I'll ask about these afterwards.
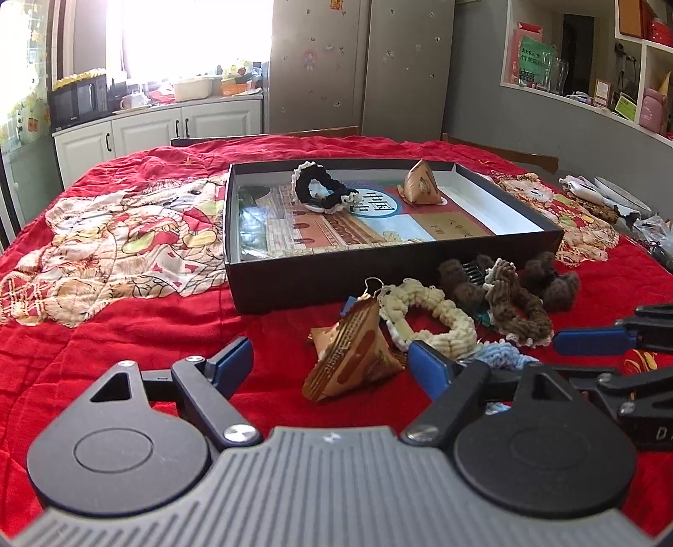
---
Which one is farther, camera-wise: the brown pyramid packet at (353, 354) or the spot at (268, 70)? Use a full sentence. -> Comparing how far the brown pyramid packet at (353, 354) and the spot at (268, 70) are from the camera, the farther is the spot at (268, 70).
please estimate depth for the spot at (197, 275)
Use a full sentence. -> The camera sees the spot at (197, 275) at a depth of 9.2 inches.
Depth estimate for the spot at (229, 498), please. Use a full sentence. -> From where the picture was taken, the spot at (229, 498) is about 1.6 inches away.
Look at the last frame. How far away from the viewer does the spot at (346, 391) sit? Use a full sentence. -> Looking through the camera, the spot at (346, 391) is about 6.2 inches away.
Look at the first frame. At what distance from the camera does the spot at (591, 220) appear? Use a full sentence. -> The distance from the camera to the spot at (591, 220) is 15.7 inches.
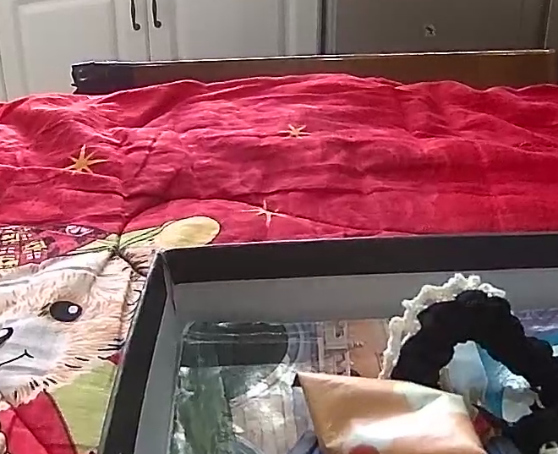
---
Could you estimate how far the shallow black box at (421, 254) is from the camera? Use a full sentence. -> In camera coordinates, the shallow black box at (421, 254) has a depth of 8.8 inches.
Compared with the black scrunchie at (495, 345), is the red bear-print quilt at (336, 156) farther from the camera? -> Yep
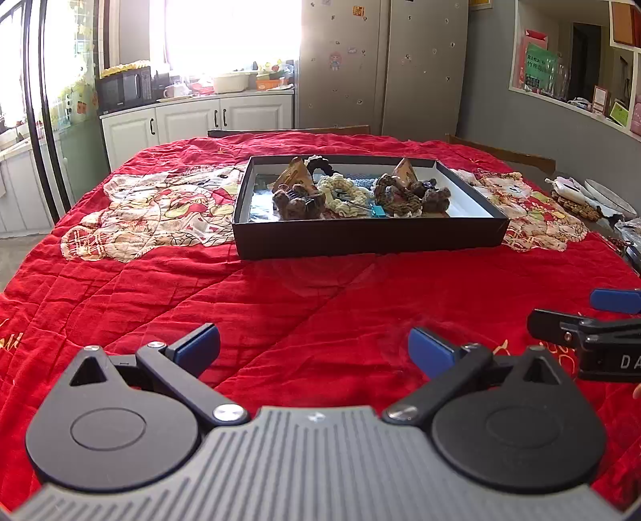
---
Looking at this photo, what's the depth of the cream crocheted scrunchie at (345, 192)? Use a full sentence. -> The range from the camera to the cream crocheted scrunchie at (345, 192) is 15.4 inches.
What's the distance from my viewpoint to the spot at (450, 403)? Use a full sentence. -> The estimated depth of the spot at (450, 403) from the camera is 2.4 inches.
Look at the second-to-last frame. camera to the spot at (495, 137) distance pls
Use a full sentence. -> From where the picture was taken, the spot at (495, 137) is about 15.4 inches away.
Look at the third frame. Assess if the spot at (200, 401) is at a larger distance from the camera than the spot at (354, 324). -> Nope
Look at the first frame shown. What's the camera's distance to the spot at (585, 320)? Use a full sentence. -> From the lens, the spot at (585, 320) is about 8.2 inches away.
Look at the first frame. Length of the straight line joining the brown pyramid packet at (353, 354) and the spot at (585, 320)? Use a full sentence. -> The 3D distance between the brown pyramid packet at (353, 354) and the spot at (585, 320) comes to 8.7 inches.
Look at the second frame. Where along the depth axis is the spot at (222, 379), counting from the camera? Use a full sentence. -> The camera sees the spot at (222, 379) at a depth of 8.2 inches.
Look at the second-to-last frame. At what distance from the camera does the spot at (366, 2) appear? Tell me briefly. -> The spot at (366, 2) is at a depth of 48.0 inches.
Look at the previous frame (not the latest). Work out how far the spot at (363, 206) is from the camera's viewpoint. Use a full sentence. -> The camera's distance to the spot at (363, 206) comes out to 12.8 inches.
